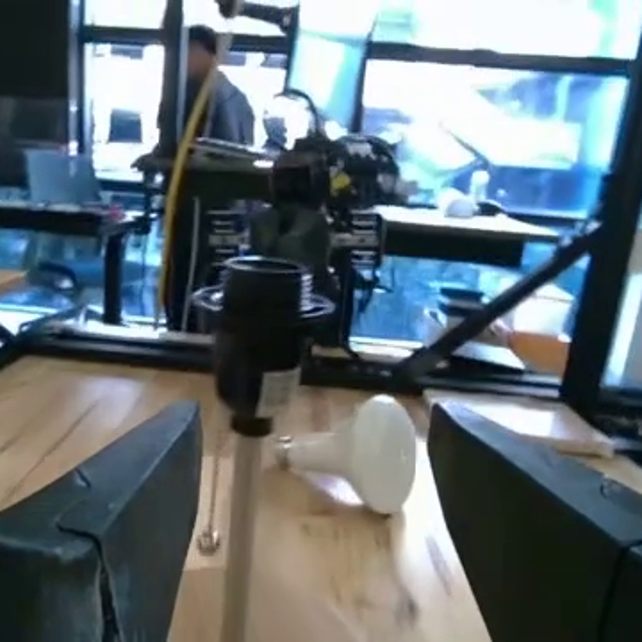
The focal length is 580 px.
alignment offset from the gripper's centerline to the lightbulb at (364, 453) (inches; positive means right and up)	3.2, -7.7
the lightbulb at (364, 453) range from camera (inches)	18.0
